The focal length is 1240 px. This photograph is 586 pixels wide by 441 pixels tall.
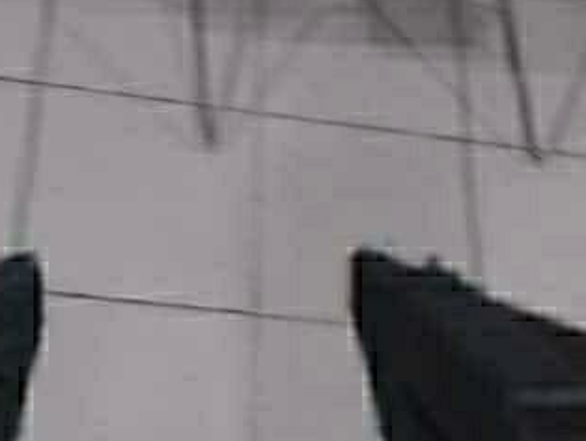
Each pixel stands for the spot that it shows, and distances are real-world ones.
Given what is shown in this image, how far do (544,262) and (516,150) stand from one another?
160mm

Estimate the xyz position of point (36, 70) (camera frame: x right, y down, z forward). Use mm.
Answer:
(-314, -184, 1501)

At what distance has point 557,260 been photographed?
60.52 inches

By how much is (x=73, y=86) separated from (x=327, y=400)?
491 millimetres

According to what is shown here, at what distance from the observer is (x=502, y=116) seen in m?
1.630

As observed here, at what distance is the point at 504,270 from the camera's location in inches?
59.85

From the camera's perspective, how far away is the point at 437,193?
155.4 cm

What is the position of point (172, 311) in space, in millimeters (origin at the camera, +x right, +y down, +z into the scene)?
(-137, 103, 1398)

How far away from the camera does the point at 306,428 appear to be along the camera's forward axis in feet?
4.484

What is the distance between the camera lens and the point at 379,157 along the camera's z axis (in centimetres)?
156.1

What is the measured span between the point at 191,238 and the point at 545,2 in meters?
0.638

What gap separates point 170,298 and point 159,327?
4.0 cm

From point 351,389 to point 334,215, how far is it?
0.736 ft

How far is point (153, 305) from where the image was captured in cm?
139.8

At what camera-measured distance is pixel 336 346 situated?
1425mm

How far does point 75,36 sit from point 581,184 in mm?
656

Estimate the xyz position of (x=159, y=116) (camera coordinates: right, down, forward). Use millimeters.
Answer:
(-164, -127, 1513)

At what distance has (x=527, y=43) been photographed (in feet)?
5.586
